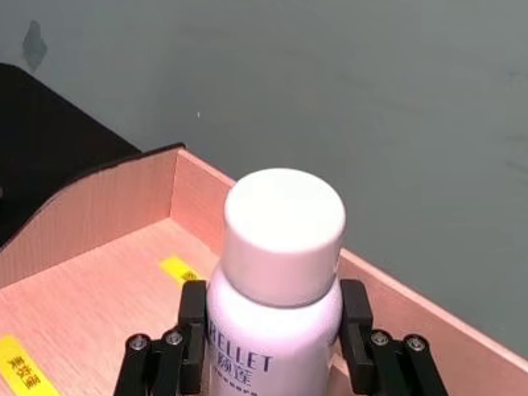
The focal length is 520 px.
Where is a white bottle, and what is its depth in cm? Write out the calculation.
Location: (273, 287)
Endpoints: (209, 289), (339, 293)
Apparent span = √((339 - 209)² + (293 - 289)²) = 130 px
True span ≈ 3.7 cm
Distance from the camera = focal length · true span / apparent span = 520 · 3.7 / 130 = 14.8 cm
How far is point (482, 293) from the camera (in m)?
0.382
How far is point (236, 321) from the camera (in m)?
0.139
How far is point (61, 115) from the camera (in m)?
0.659
